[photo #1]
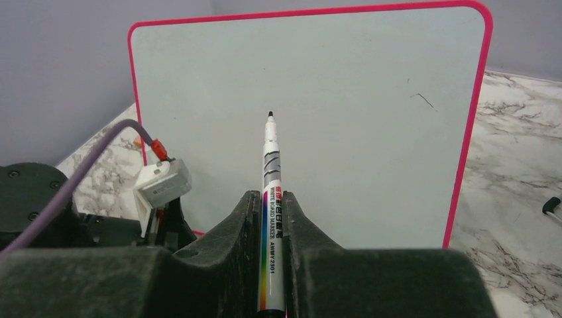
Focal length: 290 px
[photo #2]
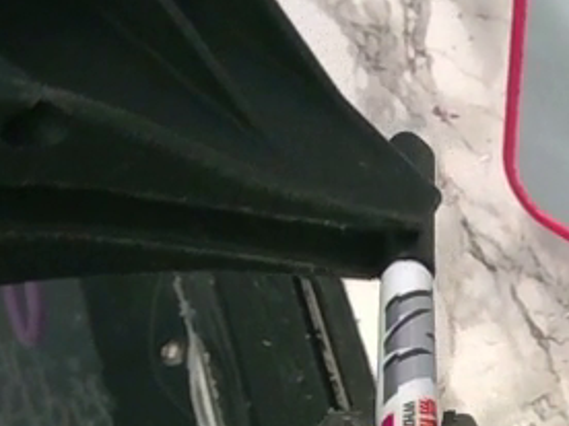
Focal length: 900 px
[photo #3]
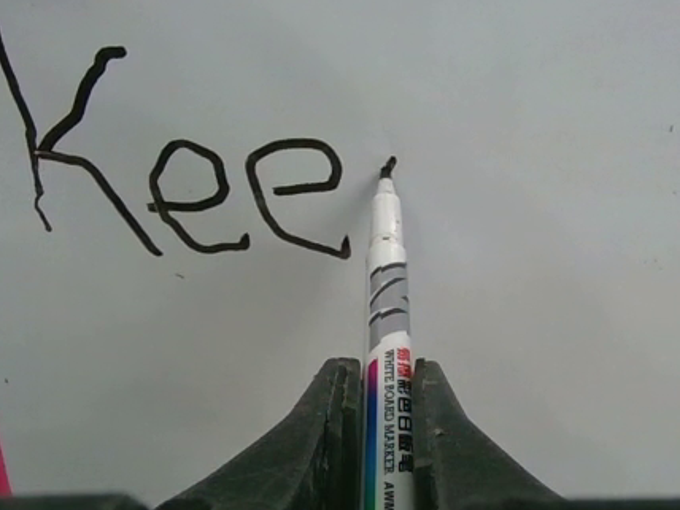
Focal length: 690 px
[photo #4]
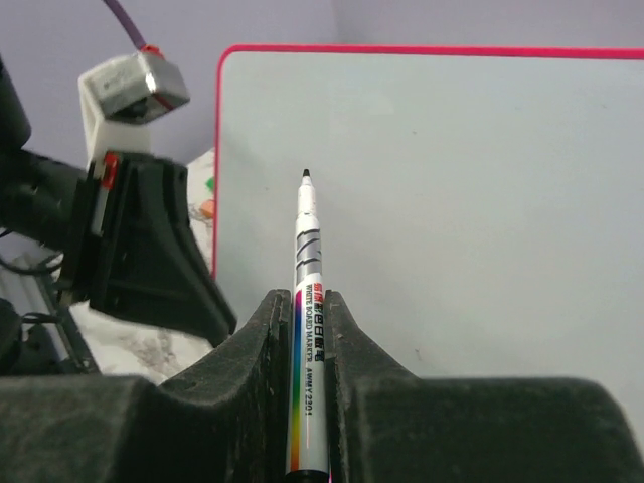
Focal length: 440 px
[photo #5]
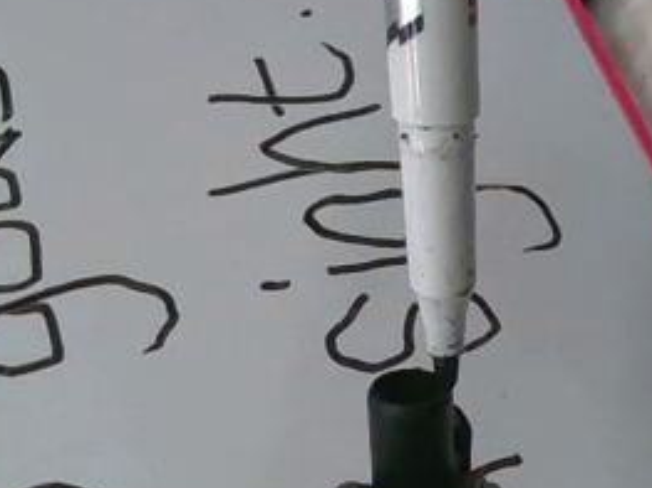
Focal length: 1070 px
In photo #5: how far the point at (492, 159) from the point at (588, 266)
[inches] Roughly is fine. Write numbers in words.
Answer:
two inches
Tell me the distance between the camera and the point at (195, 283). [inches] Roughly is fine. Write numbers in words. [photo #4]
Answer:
eleven inches
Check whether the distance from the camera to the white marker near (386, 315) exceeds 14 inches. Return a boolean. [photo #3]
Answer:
false
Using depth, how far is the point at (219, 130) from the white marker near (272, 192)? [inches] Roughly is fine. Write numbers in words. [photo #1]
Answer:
ten inches
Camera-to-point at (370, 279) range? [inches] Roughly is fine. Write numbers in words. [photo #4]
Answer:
fourteen inches
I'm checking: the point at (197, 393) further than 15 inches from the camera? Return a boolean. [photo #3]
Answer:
false
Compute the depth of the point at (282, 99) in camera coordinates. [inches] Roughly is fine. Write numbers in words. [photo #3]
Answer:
seven inches
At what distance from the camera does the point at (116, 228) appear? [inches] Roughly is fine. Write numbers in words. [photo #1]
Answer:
eleven inches
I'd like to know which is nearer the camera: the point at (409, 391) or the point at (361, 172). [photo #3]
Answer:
the point at (409, 391)
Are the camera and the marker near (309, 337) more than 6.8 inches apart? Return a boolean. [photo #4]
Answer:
false
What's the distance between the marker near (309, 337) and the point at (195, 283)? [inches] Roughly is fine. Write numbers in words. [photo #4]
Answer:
seven inches
